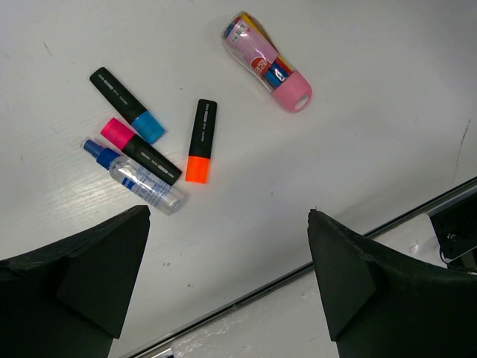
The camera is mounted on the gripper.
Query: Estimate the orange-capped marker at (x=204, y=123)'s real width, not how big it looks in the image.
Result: Somewhere near 2.7 cm.
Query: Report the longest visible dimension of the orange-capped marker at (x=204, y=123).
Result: It measures roughly 10.4 cm.
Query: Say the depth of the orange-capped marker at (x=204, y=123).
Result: Roughly 36.2 cm.
